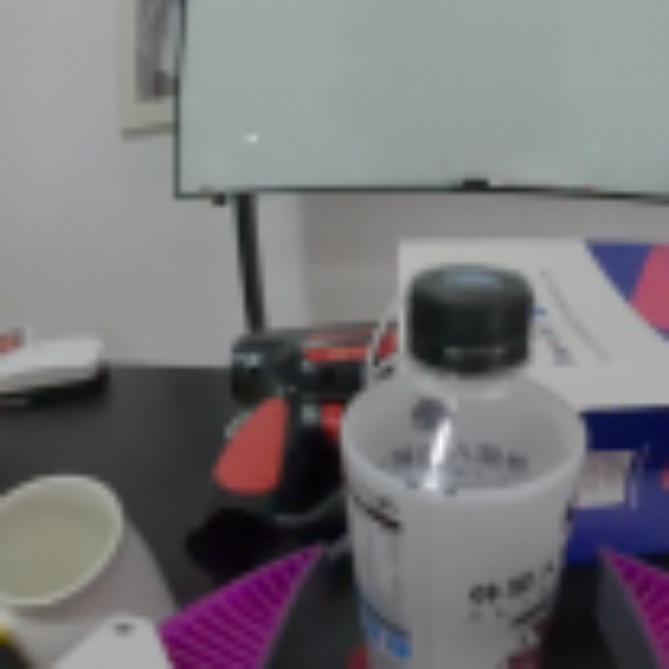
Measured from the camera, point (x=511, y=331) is 4.7 inches away.
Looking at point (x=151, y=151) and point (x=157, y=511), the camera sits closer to point (x=157, y=511).
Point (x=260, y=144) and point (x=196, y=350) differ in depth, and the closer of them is point (x=260, y=144).
